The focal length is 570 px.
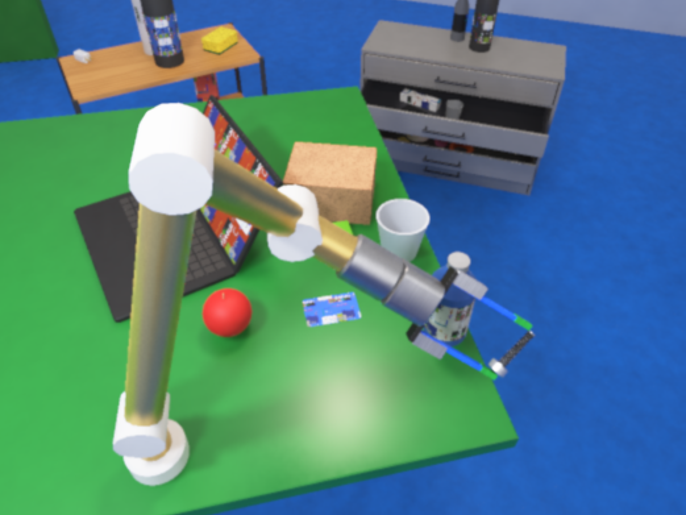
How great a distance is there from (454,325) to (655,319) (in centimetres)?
155.2

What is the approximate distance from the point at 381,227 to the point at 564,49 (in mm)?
1774

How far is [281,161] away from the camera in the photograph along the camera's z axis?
1192 mm

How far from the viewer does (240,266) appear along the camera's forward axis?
95.7 cm

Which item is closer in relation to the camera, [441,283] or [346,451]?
[441,283]

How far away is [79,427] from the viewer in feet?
2.562

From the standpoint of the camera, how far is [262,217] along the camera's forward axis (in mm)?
529

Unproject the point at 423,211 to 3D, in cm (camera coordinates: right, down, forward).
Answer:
(13.7, -7.9, 96.6)

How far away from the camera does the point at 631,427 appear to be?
1758 millimetres

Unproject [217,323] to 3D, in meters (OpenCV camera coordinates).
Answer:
(-0.183, 0.096, 0.839)

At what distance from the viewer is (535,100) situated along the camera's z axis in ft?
7.165

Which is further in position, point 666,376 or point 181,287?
point 666,376

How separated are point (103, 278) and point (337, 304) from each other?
39.1 centimetres

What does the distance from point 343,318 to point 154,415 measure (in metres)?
0.346

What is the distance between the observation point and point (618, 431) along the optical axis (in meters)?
1.749

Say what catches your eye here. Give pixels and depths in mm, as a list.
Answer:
- box (336, 179): 1015 mm
- card (331, 310): 918 mm
- bottle (452, 306): 800 mm
- cup (402, 221): 1006 mm

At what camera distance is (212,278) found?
3.114 ft

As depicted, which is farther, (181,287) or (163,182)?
(181,287)
